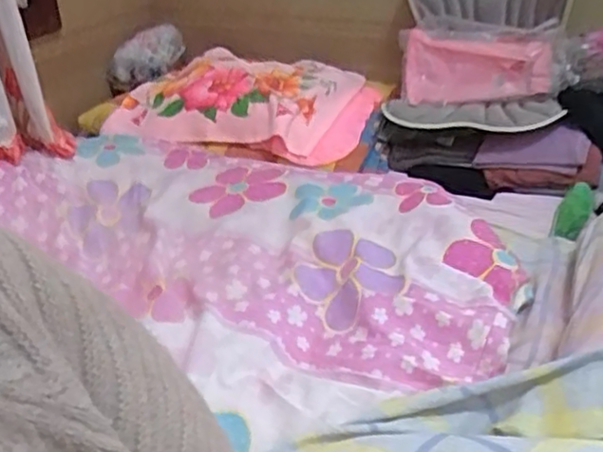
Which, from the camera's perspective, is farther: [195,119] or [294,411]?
[195,119]

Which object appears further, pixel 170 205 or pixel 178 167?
pixel 178 167

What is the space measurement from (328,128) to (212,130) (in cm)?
31.7

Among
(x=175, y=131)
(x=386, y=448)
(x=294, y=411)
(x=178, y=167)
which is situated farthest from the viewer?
(x=175, y=131)

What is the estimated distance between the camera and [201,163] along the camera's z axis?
5.196 ft

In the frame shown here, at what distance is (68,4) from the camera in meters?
1.982

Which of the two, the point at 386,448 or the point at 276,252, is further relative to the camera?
the point at 276,252

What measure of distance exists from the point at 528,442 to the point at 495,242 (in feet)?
1.652

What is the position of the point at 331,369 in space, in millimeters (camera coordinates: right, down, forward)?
(41, 193, 934)

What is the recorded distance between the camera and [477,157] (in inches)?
59.73

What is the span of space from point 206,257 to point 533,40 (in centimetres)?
86.9

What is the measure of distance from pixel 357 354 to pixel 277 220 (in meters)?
0.378

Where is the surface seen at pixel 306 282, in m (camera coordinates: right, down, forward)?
(0.007, 0.090, 1.110)

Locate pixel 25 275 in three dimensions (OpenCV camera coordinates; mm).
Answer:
(-87, 16, 215)

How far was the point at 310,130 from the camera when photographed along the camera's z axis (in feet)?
5.178

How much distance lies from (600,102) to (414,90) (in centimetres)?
42.8

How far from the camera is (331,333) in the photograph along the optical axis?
3.296ft

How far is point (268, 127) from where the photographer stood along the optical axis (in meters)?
1.614

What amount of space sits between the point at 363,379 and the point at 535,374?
0.710ft

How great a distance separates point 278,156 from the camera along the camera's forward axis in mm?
1556

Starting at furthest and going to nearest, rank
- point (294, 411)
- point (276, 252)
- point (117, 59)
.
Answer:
point (117, 59)
point (276, 252)
point (294, 411)

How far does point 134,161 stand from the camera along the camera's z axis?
1.560 metres

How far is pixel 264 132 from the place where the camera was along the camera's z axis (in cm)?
161.6
